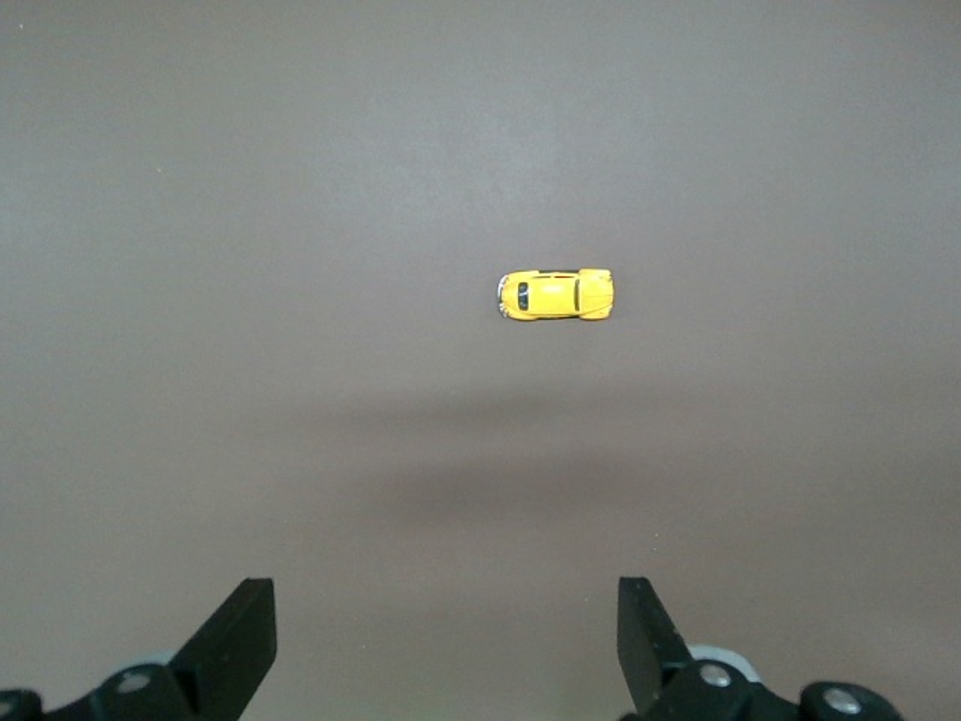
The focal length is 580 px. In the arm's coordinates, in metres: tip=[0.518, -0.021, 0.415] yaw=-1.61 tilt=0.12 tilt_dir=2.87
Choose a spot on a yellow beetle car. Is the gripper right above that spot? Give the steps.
Yellow beetle car: at (529, 293)
Going straight down, the gripper lands at: (487, 341)
Gap right in the picture ≈ 0.040 m
Gap up in the picture ≈ 0.049 m
Picture right, in the arm's axes = (cos(yaw), sin(yaw)) = (cos(-1.61), sin(-1.61)) = (-0.039, -0.999)
Picture up, in the arm's axes = (-sin(yaw), cos(yaw)) = (0.999, -0.039)
Move = gap right * picture right + gap up * picture up = 0.040 * (-0.039, -0.999) + 0.049 * (0.999, -0.039) = (0.047, -0.042) m
New position = tip + move = (0.518, -0.021) + (0.047, -0.042) = (0.565, -0.063) m
Distance to move = sqrt(0.047^2 + (-0.042)^2) = 0.063 m
Lined up (within 0.02 m)? 0.063 >= 0.02, so no
